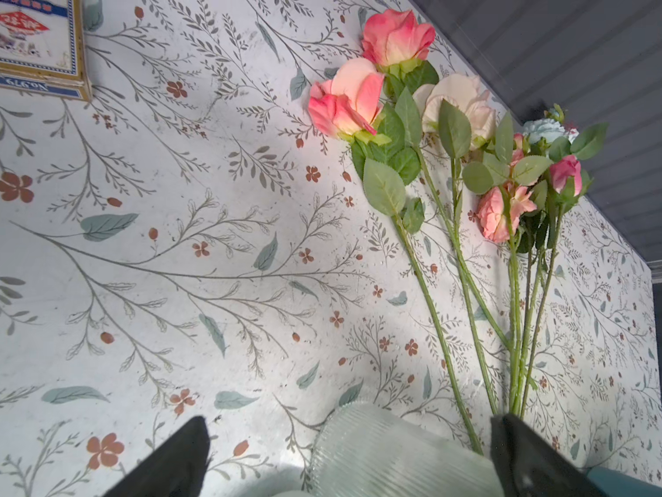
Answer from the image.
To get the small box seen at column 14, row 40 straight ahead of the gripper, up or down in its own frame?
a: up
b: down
a
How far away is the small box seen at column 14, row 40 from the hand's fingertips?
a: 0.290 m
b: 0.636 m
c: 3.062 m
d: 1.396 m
a
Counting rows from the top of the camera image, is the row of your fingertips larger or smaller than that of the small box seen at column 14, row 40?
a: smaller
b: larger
b
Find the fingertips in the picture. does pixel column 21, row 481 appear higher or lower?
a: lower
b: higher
a
